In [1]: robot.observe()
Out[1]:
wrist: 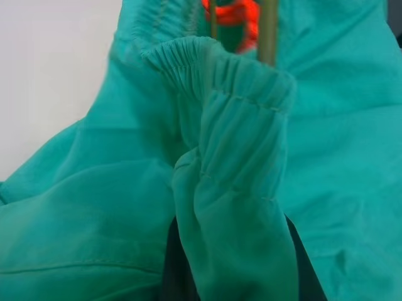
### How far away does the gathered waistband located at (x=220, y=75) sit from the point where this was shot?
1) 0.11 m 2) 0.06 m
2)

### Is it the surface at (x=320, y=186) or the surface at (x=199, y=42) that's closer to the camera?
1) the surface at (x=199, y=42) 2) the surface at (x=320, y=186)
1)

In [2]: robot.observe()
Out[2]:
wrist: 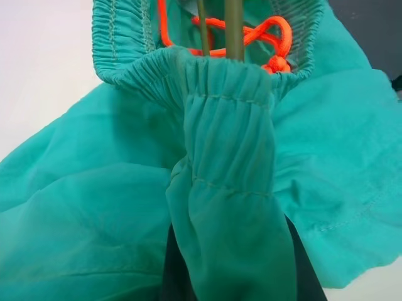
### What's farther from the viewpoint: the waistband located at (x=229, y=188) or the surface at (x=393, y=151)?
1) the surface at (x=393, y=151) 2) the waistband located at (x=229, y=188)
1)

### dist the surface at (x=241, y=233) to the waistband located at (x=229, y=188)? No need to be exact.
0.01 m

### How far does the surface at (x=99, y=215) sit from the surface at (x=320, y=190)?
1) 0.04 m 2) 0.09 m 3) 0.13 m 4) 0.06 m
2)

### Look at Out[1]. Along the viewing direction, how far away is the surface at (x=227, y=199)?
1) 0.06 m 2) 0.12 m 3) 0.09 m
1)

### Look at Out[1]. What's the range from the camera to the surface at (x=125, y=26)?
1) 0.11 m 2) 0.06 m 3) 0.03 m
1)

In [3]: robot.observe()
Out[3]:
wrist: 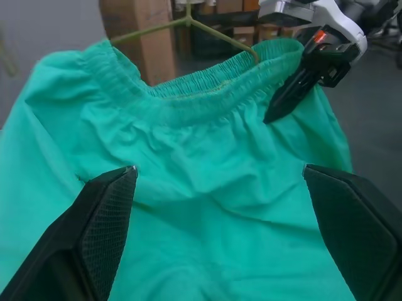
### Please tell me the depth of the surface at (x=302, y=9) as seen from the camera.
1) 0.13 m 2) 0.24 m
2)

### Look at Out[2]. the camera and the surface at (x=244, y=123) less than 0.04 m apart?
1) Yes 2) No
2)

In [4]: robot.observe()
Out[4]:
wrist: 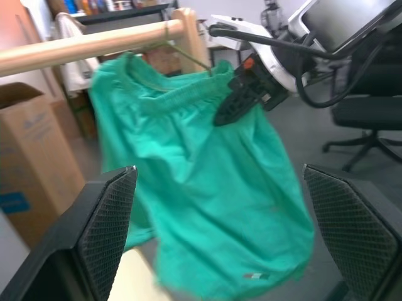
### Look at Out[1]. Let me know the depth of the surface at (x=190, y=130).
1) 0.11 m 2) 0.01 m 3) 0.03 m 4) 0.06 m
1)

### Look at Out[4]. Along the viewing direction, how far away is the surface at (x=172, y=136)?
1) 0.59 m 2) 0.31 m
2)

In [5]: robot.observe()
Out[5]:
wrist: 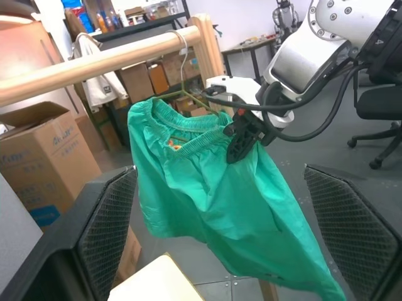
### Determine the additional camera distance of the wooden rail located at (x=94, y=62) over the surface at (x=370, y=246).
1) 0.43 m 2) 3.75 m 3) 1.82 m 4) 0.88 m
1)

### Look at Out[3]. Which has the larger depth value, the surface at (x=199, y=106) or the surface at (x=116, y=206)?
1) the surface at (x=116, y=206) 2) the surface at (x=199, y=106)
2)

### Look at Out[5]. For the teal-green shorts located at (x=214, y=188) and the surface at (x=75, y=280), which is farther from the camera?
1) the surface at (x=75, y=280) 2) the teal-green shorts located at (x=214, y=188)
2)

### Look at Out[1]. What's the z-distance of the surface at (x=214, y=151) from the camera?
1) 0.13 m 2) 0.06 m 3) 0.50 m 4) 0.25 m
2)

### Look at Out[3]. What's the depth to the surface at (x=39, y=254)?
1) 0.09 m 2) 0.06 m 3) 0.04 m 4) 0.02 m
2)

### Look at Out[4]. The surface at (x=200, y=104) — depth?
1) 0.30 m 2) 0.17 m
1)

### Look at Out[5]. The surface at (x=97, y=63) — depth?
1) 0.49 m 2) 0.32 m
1)

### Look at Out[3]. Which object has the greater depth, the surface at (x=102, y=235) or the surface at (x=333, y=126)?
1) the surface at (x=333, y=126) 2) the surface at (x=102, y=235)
1)

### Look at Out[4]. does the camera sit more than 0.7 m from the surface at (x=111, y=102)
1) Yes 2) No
2)

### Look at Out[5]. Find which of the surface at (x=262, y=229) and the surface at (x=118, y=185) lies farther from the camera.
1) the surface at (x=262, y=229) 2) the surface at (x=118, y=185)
1)

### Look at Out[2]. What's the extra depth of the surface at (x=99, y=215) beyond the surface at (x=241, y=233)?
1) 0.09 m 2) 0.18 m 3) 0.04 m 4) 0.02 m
3)

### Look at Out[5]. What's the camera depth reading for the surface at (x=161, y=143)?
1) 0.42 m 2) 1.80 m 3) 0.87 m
1)

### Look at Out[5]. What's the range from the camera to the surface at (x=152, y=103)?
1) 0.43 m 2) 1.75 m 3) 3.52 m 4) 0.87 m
1)

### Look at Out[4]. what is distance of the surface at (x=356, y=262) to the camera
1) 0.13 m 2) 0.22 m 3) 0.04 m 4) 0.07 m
4)

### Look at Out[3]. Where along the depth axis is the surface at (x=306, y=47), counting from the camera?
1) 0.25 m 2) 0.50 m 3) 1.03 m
1)

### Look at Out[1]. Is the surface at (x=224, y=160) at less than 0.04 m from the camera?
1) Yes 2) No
2)

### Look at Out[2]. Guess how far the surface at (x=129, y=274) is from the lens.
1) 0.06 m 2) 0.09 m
2)

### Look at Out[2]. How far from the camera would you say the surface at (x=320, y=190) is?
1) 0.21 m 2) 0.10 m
2)

